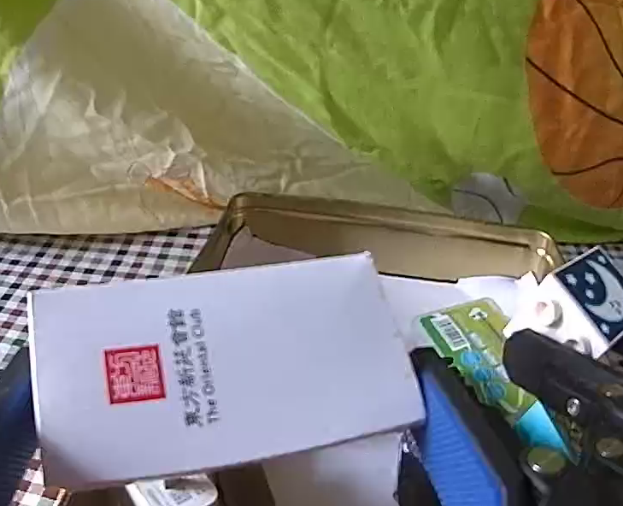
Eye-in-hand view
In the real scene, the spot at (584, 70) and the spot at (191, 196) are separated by 0.260 m, point to point.
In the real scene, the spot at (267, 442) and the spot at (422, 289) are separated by 0.233 m, point to point.
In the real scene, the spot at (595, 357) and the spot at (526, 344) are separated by 0.023 m, point to point.
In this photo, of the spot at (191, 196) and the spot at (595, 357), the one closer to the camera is the spot at (595, 357).
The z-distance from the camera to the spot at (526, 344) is 0.153 m.
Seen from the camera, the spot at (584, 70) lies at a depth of 0.270 m.
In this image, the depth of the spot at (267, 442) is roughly 0.091 m.
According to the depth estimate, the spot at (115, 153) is 0.302 m from the camera.
